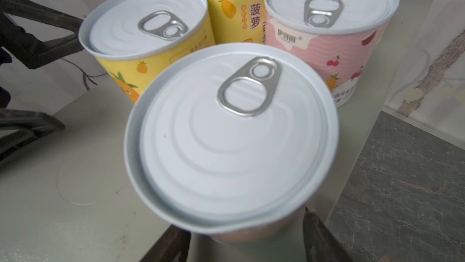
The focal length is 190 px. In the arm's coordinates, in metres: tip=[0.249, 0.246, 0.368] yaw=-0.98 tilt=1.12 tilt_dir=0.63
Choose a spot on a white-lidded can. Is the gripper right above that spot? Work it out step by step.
White-lidded can: at (230, 145)
Going straight down, the gripper lands at: (243, 224)
Gap right in the picture ≈ -0.001 m
Gap up in the picture ≈ 0.016 m
Picture right, in the arm's axes = (cos(yaw), sin(yaw)) = (cos(-0.98), sin(-0.98)) = (0.557, -0.830)
Picture up, in the arm's axes = (-sin(yaw), cos(yaw)) = (0.830, 0.557)
Move = gap right * picture right + gap up * picture up = -0.001 * (0.557, -0.830) + 0.016 * (0.830, 0.557) = (0.013, 0.010) m
Target = tip + move = (0.249, 0.246) + (0.013, 0.010) = (0.262, 0.256) m
Length of the move = sqrt(0.013^2 + 0.010^2) = 0.016 m
Lined up (within 0.02 m)? 0.016 < 0.02, so yes
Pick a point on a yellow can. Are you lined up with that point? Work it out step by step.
Yellow can: at (151, 25)
Going straight down, the gripper lands at: (243, 224)
Gap right in the picture ≈ -0.052 m
Gap up in the picture ≈ 0.095 m
Picture right, in the arm's axes = (cos(yaw), sin(yaw)) = (cos(-0.98), sin(-0.98)) = (0.557, -0.830)
Picture up, in the arm's axes = (-sin(yaw), cos(yaw)) = (0.830, 0.557)
Move = gap right * picture right + gap up * picture up = -0.052 * (0.557, -0.830) + 0.095 * (0.830, 0.557) = (0.050, 0.096) m
Target = tip + move = (0.249, 0.246) + (0.050, 0.096) = (0.299, 0.342) m
Length of the move = sqrt(0.050^2 + 0.096^2) = 0.108 m
Lined up (within 0.02 m)? 0.108 >= 0.02, so no
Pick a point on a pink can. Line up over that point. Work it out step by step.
Pink can: at (331, 6)
Going straight down, the gripper lands at: (243, 224)
Gap right in the picture ≈ 0.056 m
Gap up in the picture ≈ 0.097 m
Picture right, in the arm's axes = (cos(yaw), sin(yaw)) = (cos(-0.98), sin(-0.98)) = (0.557, -0.830)
Picture up, in the arm's axes = (-sin(yaw), cos(yaw)) = (0.830, 0.557)
Move = gap right * picture right + gap up * picture up = 0.056 * (0.557, -0.830) + 0.097 * (0.830, 0.557) = (0.112, 0.008) m
Target = tip + move = (0.249, 0.246) + (0.112, 0.008) = (0.361, 0.254) m
Length of the move = sqrt(0.112^2 + 0.008^2) = 0.112 m
Already lined up (within 0.02 m)? 0.112 >= 0.02, so no
